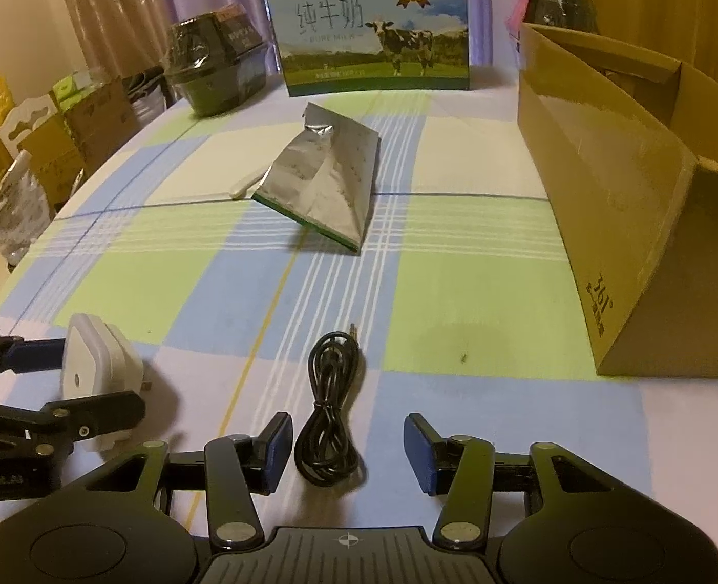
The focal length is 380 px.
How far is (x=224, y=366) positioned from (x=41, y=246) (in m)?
0.38

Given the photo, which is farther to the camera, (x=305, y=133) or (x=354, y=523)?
(x=305, y=133)

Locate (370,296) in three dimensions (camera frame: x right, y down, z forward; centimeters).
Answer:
(0.7, 0.3, 24.2)

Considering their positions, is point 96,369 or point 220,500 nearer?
point 220,500

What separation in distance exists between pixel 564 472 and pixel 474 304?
15.8 centimetres

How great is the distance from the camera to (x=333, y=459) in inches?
6.39

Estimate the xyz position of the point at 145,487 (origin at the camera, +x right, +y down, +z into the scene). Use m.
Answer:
(-0.043, 0.038, 0.061)

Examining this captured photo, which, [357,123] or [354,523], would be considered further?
[357,123]

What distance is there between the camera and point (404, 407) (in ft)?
0.61

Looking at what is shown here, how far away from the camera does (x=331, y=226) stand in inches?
10.23

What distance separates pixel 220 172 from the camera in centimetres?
39.1

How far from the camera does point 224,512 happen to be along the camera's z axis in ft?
0.19

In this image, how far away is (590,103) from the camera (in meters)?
0.17

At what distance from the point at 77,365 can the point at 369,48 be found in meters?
0.51

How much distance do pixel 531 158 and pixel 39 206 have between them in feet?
4.08

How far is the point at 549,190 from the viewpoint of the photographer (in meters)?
0.29

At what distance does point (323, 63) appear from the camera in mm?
487

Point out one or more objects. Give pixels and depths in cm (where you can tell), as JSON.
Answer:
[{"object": "night light", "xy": [92, 355], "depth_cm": 16.2}, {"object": "coiled black cable", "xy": [329, 416]}, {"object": "dark wrapped bowl", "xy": [211, 73], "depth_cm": 47.1}, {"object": "milk carton", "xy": [375, 32], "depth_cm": 44.1}, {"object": "long open cardboard box", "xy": [605, 190], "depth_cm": 16.9}, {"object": "silver foil bag", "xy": [329, 180], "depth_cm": 27.0}]
